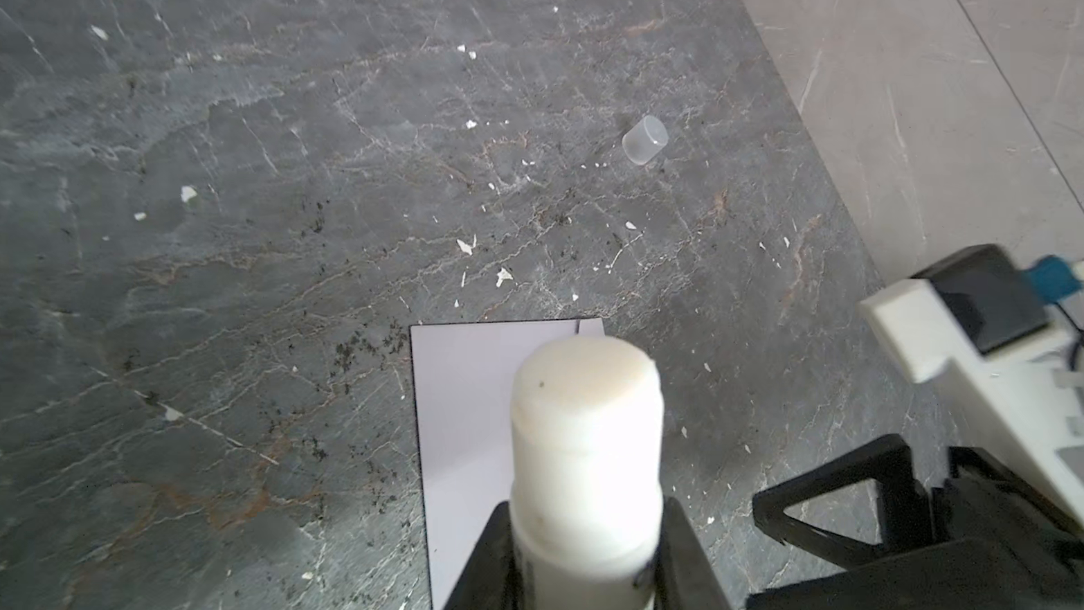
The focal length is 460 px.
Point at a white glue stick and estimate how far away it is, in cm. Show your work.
Position in the image: (586, 398)
Edges: (511, 520), (659, 521)
Apparent size = √((659 − 511)² + (521 − 520)²) = 148 px
Physical size ≈ 2.2 cm
Distance = focal length × physical size / apparent size = 460 × 2.2 / 148 = 6.8 cm
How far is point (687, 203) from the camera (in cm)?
37.5
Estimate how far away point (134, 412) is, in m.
0.150
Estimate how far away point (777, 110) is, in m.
0.559
